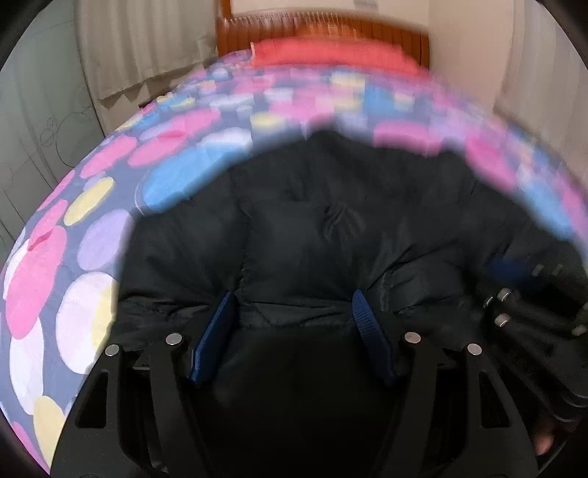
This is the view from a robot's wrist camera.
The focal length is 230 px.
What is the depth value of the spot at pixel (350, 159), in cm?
16.9 cm

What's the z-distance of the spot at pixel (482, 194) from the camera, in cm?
16.6 cm

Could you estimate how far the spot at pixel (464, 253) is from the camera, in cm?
12.1 cm

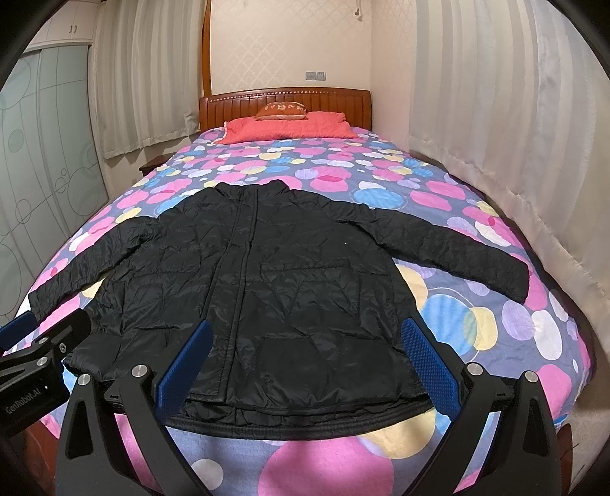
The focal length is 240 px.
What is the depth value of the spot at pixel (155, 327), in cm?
23.0 cm

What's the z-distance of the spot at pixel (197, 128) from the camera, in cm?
162.8 cm

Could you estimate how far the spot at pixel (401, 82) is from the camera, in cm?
103.0 cm

